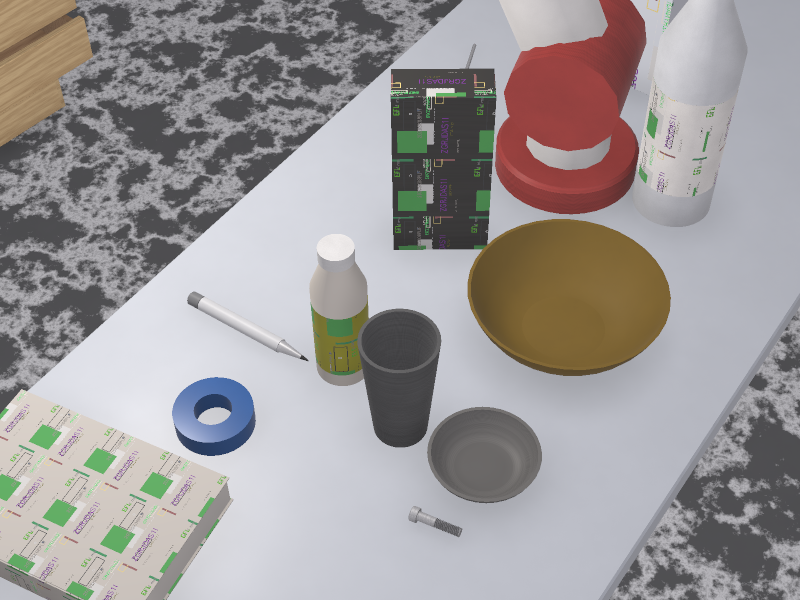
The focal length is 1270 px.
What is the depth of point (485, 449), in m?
1.047
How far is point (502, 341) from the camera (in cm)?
110.3
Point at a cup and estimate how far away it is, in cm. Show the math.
Location: (399, 389)
Edge pixels: (364, 378), (435, 378)
Size in pixels = 435 − 364 = 71 px
Actual size ≈ 5.5 cm
Depth = focal length × actual size ÷ size in pixels = 1270 × 5.5 ÷ 71 = 98.4 cm
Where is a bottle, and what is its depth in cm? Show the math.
Location: (338, 310)
Edge pixels: (311, 312), (367, 307)
Size in pixels = √((367 − 311)² + (312 − 307)²) = 56 px
Actual size ≈ 4.6 cm
Depth = focal length × actual size ÷ size in pixels = 1270 × 4.6 ÷ 56 = 104.3 cm
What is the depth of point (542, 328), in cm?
113.3
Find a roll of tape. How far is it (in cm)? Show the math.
Location: (221, 432)
Edge pixels: (175, 426), (253, 406)
Size in pixels = √((253 − 175)² + (426 − 406)²) = 81 px
Actual size ≈ 6.6 cm
Depth = focal length × actual size ÷ size in pixels = 1270 × 6.6 ÷ 81 = 103.5 cm
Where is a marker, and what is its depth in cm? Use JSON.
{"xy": [242, 325], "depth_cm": 112.8}
